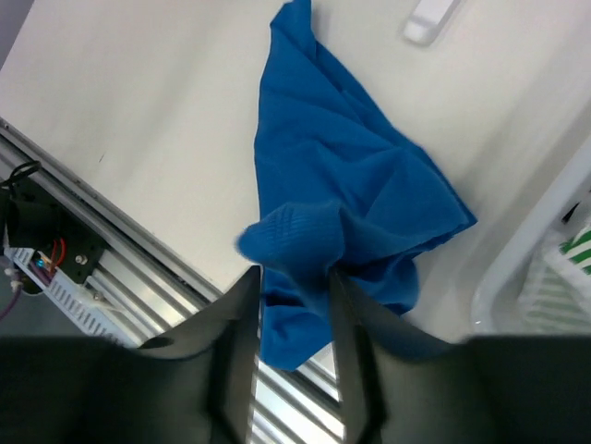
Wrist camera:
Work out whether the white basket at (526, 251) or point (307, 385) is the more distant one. point (307, 385)
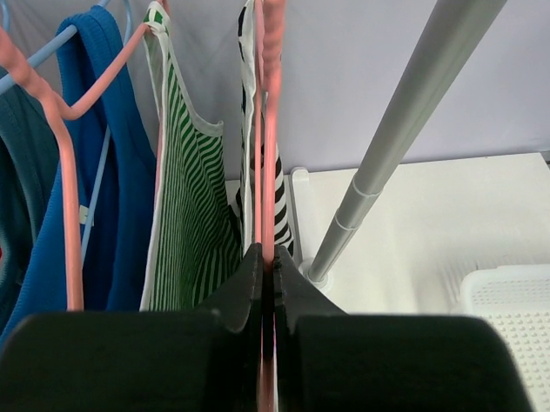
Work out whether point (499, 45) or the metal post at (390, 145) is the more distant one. point (499, 45)
